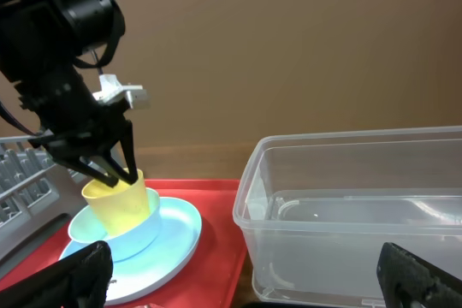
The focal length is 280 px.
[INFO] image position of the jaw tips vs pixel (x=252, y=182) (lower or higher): Lower.
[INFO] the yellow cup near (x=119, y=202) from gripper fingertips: 293 mm.
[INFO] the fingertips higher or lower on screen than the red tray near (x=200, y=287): Higher.
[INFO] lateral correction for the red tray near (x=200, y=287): 49 mm left.
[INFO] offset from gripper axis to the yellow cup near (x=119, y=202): 157 mm left, 127 mm down.
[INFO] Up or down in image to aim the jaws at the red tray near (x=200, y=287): Down.
